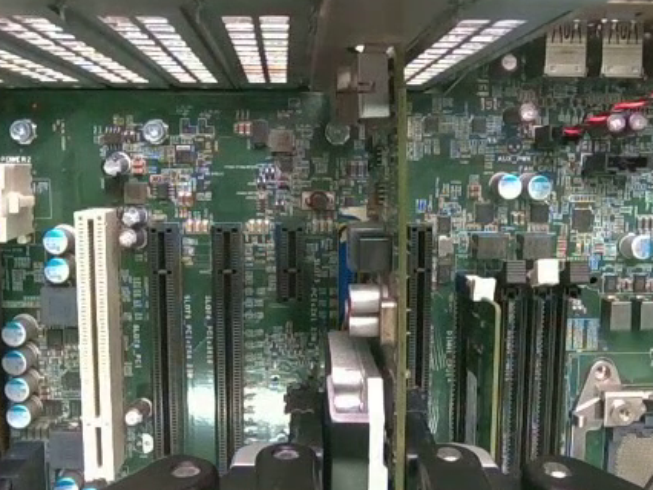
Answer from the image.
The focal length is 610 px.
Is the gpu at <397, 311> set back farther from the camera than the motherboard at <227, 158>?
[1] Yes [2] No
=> 2
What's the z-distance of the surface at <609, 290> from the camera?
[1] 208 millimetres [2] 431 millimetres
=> 1
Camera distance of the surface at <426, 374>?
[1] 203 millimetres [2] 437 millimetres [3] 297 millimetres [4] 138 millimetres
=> 1
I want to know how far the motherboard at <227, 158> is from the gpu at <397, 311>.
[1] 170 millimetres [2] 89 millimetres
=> 2
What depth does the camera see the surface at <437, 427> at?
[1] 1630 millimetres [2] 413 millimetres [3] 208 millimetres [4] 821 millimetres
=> 3
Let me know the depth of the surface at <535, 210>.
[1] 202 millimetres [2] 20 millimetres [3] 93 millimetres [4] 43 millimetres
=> 1
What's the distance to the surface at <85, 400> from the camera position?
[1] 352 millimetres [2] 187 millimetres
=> 2
